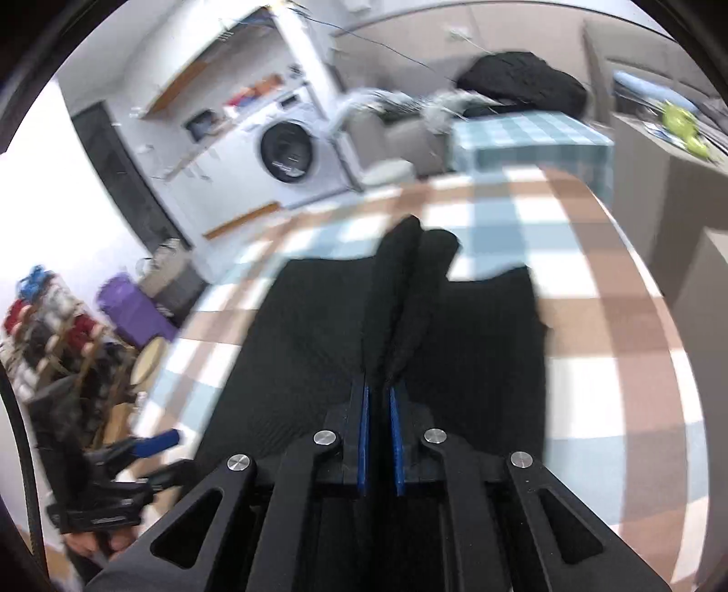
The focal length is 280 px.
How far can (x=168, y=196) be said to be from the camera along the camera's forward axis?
211.4 centimetres

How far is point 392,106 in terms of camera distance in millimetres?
1364

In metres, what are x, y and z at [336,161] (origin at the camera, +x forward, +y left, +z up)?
(1.763, 0.281, 1.089)

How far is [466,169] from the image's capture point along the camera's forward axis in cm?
91.3

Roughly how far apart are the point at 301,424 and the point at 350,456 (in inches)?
5.95

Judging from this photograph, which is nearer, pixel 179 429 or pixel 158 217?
pixel 179 429

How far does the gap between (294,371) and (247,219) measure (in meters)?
2.561

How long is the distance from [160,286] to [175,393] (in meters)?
1.339

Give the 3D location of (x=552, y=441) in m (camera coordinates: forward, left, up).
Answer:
(0.156, -0.128, -0.092)

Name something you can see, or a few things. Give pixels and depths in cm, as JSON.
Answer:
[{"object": "black garment", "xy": [409, 292], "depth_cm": 15.4}]

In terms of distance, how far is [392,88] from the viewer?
160.0cm

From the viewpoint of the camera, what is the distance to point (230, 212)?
231.5 cm

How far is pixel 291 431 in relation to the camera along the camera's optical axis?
0.205 m

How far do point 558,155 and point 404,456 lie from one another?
1.126 metres

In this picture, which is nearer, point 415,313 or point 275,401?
point 415,313

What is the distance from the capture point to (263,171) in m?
1.917

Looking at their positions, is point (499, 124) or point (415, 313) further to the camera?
point (499, 124)

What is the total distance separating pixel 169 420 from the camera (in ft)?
1.025
